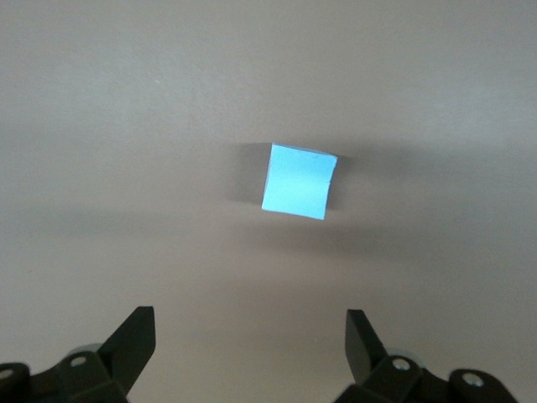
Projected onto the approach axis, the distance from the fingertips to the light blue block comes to 131 mm.
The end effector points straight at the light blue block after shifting 35 mm right and 76 mm up.
